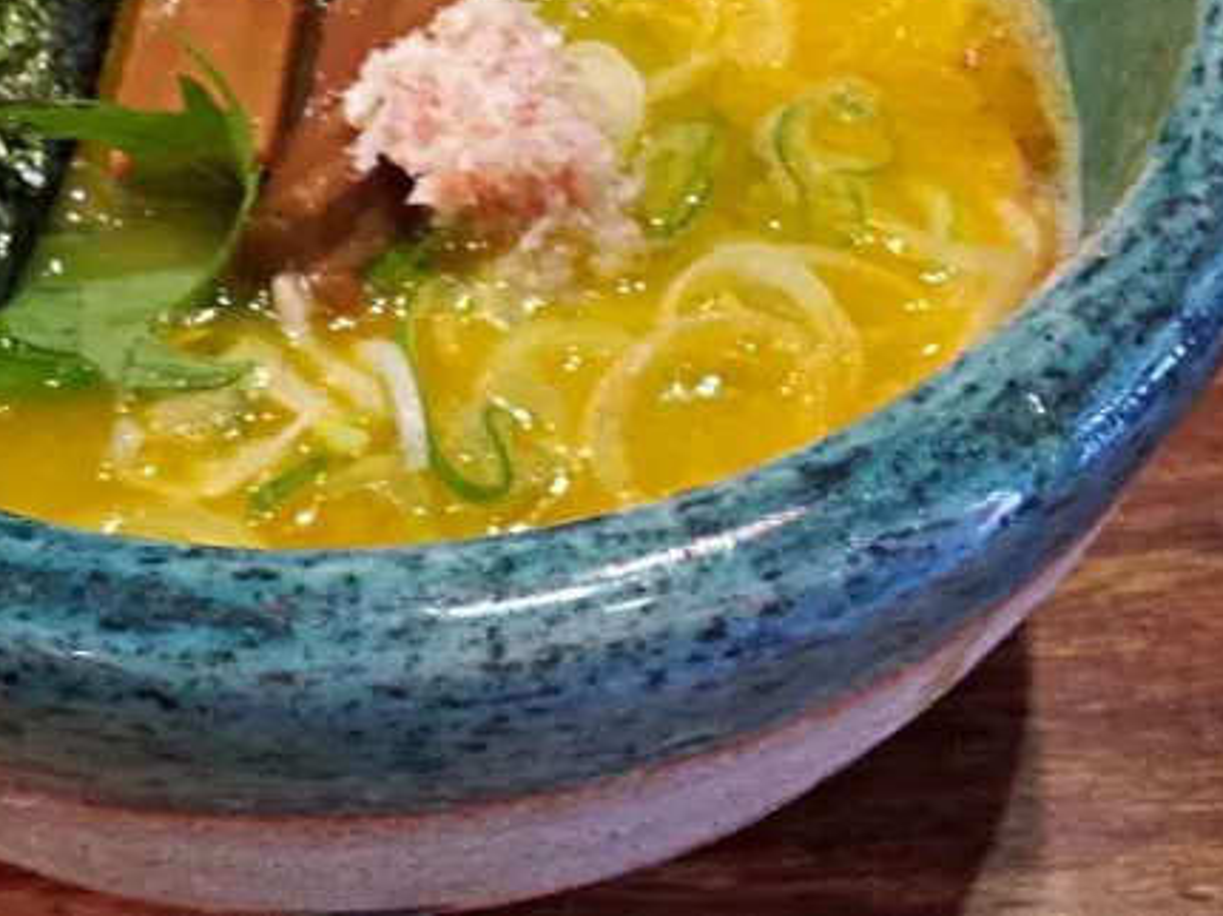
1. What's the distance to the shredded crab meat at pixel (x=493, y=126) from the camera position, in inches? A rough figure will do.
roughly 15 in
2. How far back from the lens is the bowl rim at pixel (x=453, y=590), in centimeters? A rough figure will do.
roughly 29 cm
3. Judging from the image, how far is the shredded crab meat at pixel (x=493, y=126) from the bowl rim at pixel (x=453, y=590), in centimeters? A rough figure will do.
roughly 9 cm
